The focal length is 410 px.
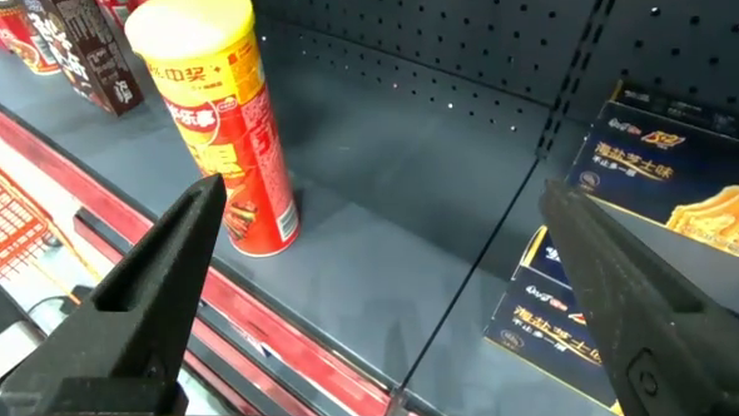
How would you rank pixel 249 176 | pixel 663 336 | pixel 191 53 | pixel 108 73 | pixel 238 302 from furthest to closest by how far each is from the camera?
pixel 108 73, pixel 238 302, pixel 249 176, pixel 191 53, pixel 663 336

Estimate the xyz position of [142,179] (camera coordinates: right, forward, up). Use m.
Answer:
(-0.248, 0.438, 0.031)

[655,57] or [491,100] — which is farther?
[491,100]

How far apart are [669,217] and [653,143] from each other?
90 mm

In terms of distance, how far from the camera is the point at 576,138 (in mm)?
436

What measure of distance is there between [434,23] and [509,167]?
173 mm

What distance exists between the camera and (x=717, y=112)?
0.352m

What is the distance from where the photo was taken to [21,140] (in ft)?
1.640

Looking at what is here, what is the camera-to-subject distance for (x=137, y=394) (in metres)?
0.059

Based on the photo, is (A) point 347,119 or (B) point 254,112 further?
(A) point 347,119

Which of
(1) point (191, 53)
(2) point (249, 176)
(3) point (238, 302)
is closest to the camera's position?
(1) point (191, 53)

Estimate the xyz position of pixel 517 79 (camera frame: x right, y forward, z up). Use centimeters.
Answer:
(15.3, 42.5, 13.3)

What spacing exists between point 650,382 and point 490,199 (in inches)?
13.62

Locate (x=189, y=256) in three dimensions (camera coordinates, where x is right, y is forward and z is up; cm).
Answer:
(-4.1, 9.3, -1.1)

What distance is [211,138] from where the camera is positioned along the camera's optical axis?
0.263 metres

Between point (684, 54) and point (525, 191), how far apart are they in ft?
0.558

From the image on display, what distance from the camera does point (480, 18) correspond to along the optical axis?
1.314ft

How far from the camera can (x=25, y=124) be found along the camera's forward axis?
499 mm

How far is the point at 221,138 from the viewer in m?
0.264

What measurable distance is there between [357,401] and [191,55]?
0.892ft

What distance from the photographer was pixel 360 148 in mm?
463

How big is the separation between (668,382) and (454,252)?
305 millimetres
